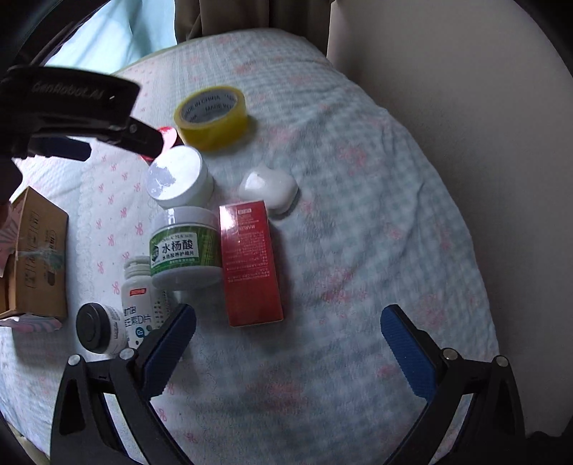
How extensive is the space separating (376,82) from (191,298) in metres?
0.611

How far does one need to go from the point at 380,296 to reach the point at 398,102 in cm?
46.6

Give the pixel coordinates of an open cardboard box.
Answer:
[36,258]

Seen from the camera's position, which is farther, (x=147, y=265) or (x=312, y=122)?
(x=312, y=122)

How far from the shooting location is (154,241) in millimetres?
144

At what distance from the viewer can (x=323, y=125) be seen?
24.4cm

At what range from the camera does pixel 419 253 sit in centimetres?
19.9

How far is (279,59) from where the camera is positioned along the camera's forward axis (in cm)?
30.4

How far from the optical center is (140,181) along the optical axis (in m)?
0.217

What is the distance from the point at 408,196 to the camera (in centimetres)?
21.9

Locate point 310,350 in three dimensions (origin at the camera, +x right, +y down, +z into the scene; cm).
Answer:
(2.0, 9.0, 17.0)

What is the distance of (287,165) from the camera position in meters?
0.223

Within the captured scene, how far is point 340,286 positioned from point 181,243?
0.135 meters

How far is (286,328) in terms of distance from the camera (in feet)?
0.579

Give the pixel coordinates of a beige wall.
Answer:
(448, 89)

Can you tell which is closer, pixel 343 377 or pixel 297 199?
pixel 343 377

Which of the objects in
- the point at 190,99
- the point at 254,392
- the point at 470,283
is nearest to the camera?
the point at 254,392

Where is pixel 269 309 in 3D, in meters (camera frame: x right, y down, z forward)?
(-0.013, 0.047, 0.154)

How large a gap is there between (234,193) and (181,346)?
161mm
